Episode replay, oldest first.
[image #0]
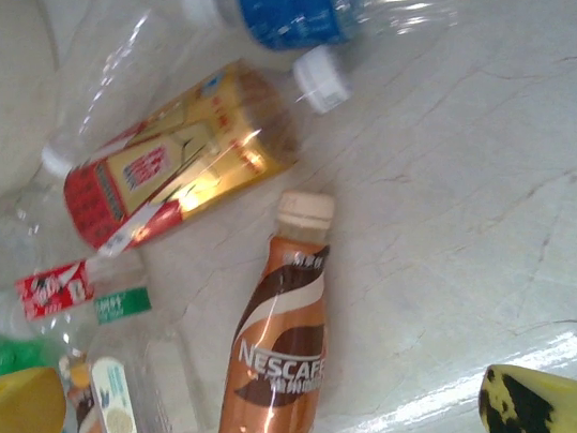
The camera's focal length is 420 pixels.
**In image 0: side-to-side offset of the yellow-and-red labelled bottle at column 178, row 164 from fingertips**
1.9 inches left.

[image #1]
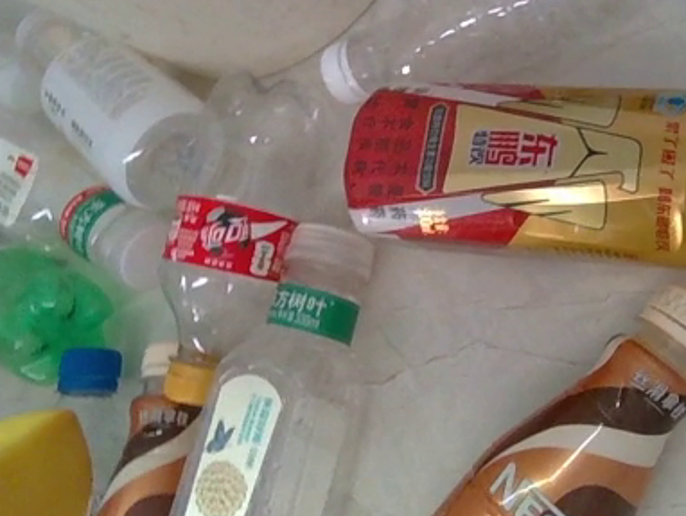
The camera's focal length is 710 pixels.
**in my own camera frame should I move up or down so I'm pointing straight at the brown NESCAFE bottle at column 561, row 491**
Down.

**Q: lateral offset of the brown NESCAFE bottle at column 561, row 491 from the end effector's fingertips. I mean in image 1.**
1.7 inches right.

